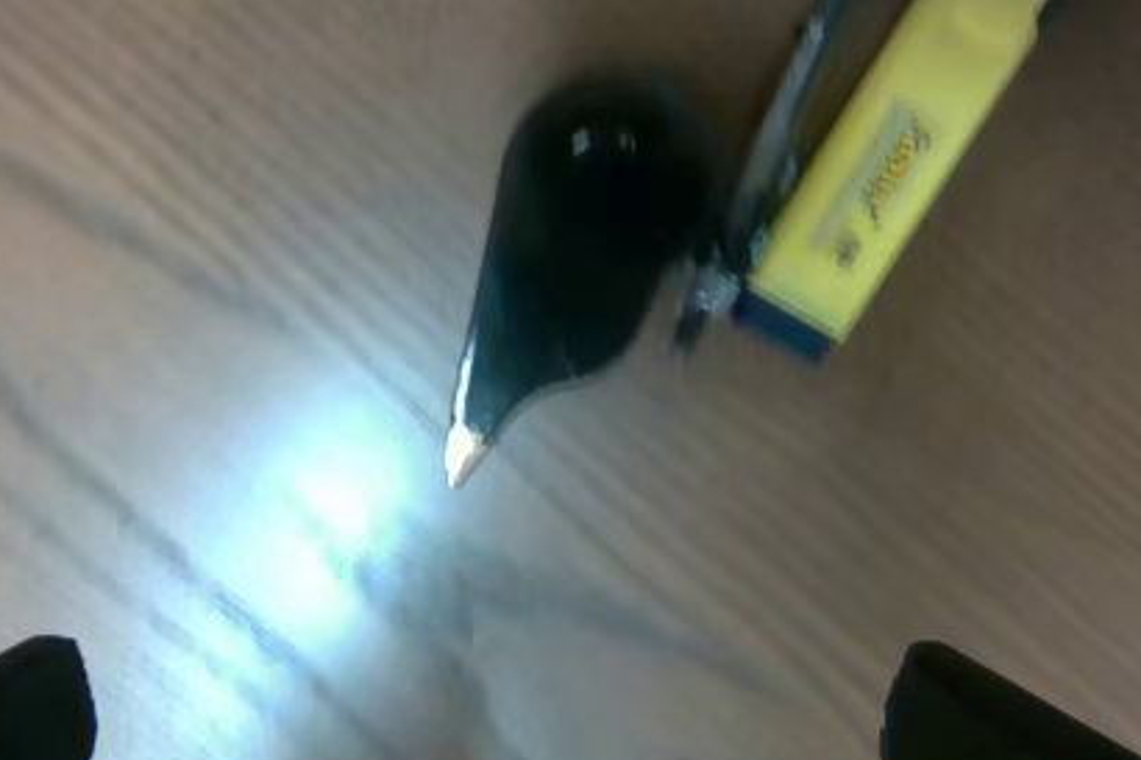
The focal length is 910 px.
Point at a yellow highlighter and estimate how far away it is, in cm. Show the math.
Location: (964, 34)
Opposite edges: (878, 60), (979, 124)
Span in the image = √((979 − 878)² + (124 − 60)²) = 120 px
Physical span ≈ 2.5 cm
Distance from the camera = focal length × physical span / span in the image = 910 × 2.5 / 120 = 19.0 cm
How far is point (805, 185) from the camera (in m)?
0.19
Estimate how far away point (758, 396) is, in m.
0.21
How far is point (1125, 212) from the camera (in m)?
0.20
